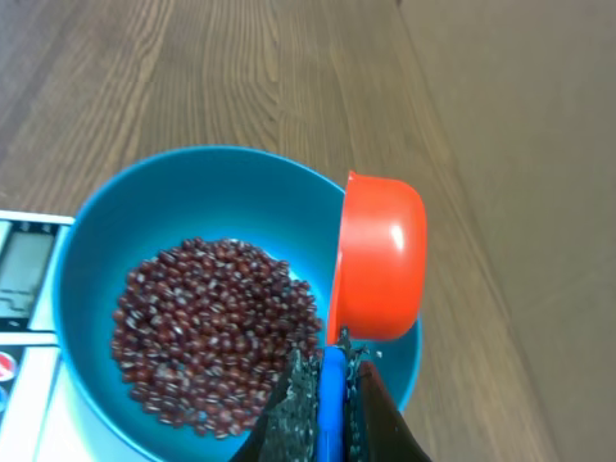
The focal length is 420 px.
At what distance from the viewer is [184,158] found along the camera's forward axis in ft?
0.725

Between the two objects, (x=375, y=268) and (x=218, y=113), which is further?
(x=218, y=113)

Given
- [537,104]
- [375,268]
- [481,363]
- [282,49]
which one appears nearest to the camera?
[375,268]

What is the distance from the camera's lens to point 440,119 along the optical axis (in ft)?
1.970

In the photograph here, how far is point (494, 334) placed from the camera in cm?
38.8

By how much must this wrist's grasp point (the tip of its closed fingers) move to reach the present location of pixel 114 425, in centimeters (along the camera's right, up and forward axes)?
(-7.0, -2.8, 4.5)

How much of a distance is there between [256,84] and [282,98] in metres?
0.032

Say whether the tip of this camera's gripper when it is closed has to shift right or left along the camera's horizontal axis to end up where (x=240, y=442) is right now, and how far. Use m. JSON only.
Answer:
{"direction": "left", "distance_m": 0.041}

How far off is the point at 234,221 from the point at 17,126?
175 millimetres

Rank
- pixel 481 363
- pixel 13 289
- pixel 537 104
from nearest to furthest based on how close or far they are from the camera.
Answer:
1. pixel 13 289
2. pixel 481 363
3. pixel 537 104

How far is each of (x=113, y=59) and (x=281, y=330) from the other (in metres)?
0.300

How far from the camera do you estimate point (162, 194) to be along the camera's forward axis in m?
0.226

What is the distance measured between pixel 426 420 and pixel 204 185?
0.760 ft

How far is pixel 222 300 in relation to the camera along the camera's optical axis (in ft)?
0.774

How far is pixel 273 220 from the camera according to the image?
0.270 m

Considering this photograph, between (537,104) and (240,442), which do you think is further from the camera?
(537,104)

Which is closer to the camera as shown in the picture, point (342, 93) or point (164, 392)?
point (164, 392)

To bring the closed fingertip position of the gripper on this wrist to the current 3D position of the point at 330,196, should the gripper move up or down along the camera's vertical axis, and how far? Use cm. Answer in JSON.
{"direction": "up", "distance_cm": 5.5}

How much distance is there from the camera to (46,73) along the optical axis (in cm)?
34.7

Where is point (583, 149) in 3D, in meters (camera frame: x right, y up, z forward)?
(0.261, 0.077, 0.371)

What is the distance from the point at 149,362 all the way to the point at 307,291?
0.337 ft

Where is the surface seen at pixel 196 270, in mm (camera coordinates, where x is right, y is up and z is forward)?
(-62, -22, 243)

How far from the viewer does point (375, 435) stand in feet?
0.199

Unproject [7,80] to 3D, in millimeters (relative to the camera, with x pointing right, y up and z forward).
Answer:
(-222, 112, 327)

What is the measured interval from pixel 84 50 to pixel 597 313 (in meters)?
0.496

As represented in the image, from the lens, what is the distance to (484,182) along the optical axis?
49.1cm

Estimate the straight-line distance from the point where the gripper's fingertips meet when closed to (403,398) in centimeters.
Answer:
10.3
